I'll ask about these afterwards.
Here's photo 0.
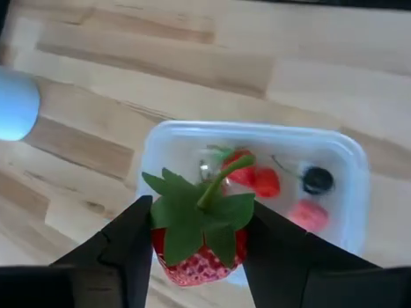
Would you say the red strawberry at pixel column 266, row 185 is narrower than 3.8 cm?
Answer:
yes
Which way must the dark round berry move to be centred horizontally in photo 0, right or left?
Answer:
left
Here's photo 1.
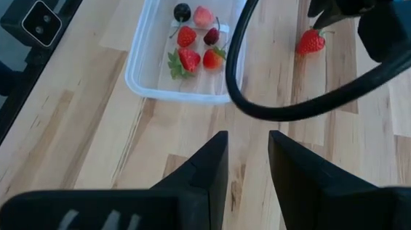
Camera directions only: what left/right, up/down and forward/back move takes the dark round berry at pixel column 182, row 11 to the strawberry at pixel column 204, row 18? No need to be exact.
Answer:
3 cm to the right, 1 cm down, 0 cm back
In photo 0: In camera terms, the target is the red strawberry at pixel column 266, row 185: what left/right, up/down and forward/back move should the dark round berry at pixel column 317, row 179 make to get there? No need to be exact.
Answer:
4 cm to the left, 1 cm down, 2 cm forward
